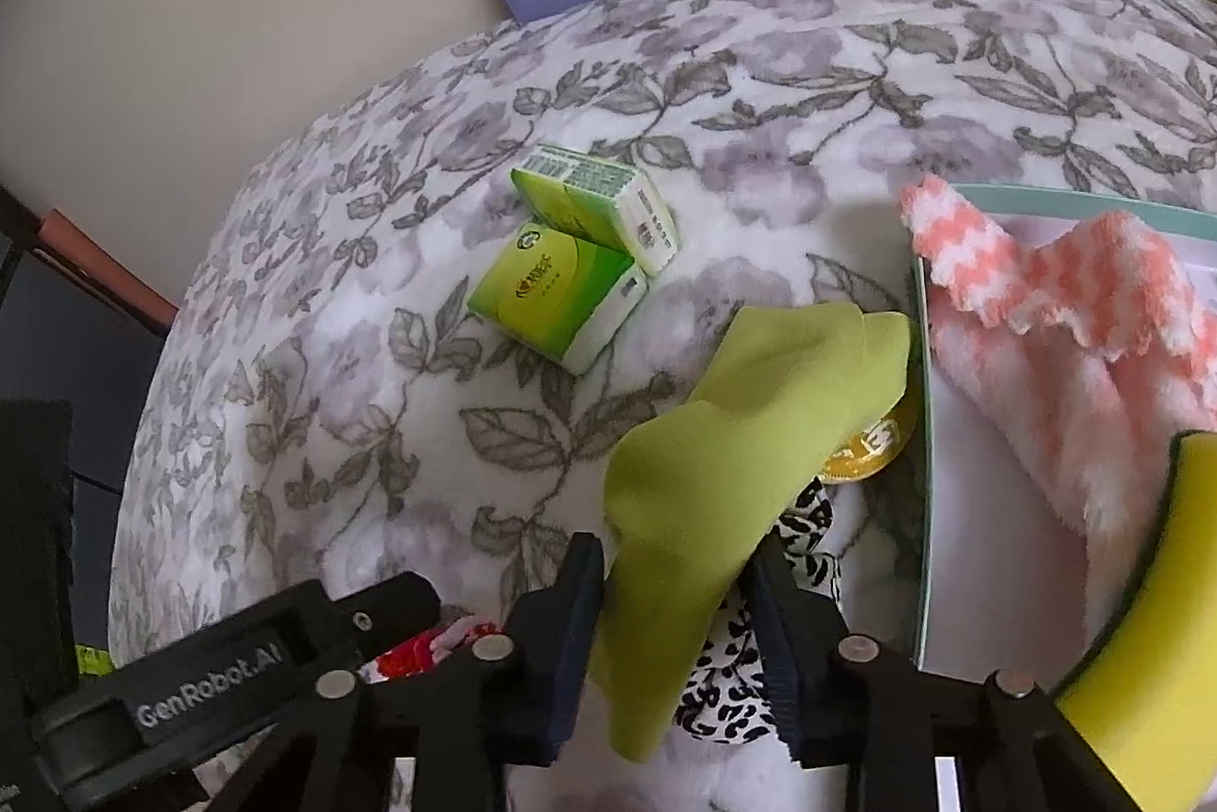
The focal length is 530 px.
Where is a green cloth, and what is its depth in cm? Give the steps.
Position in the image: (699, 479)
Endpoints: (623, 438), (762, 535)
Apparent size = √((762 - 623)² + (535 - 438)²) = 169 px
Physical size ≈ 3.9 cm
Distance from the camera = focal length × physical size / apparent size = 530 × 3.9 / 169 = 12.2 cm
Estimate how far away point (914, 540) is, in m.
0.149
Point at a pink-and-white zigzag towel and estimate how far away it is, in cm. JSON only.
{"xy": [1088, 347], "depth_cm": 11.3}
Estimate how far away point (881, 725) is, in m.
0.059
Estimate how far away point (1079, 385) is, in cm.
11.1
